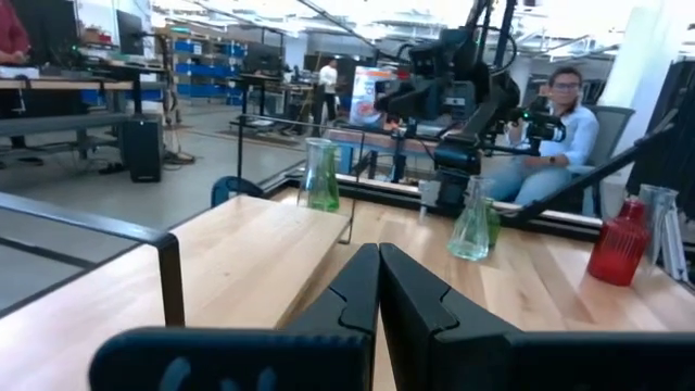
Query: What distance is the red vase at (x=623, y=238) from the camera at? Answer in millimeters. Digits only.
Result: 522
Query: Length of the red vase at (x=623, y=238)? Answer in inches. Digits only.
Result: 5.2
